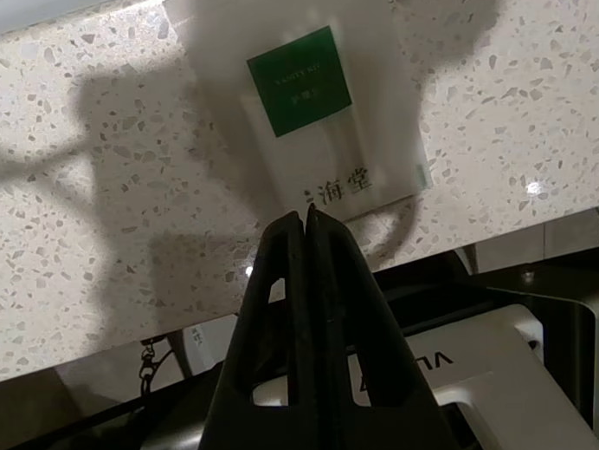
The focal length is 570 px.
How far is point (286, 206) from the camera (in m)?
0.213
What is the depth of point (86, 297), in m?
0.227
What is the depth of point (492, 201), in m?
0.227
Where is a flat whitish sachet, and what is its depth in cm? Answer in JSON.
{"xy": [310, 105], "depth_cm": 19.2}
